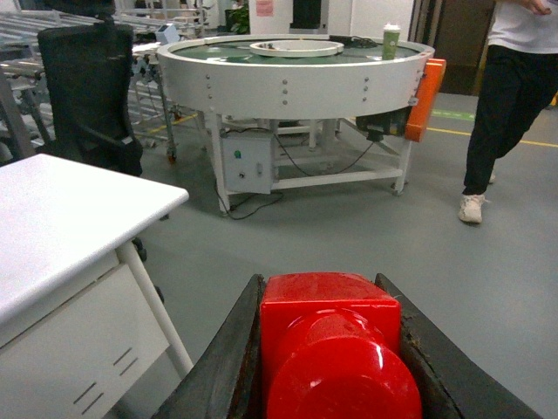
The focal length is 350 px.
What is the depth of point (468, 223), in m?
2.013
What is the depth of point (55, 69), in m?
1.201
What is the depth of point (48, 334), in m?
0.630
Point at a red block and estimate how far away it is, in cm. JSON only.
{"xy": [332, 364], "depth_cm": 6.3}
